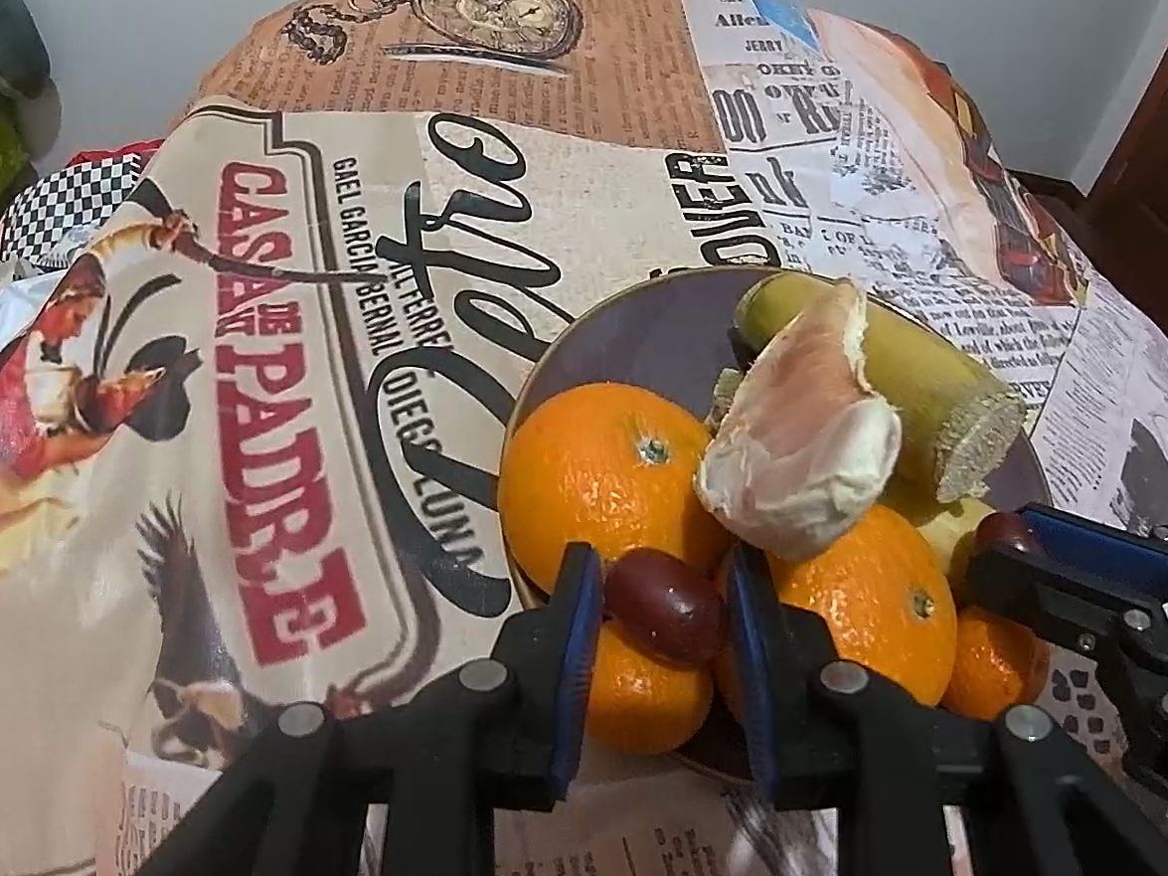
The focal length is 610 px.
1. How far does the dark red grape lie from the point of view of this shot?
11.8 centimeters.
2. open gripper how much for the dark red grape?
1.9 centimeters.
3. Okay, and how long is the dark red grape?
2.9 centimeters.
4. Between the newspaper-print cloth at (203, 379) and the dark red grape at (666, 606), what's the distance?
17.9 centimeters.
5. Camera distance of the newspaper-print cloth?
16.9 centimeters.
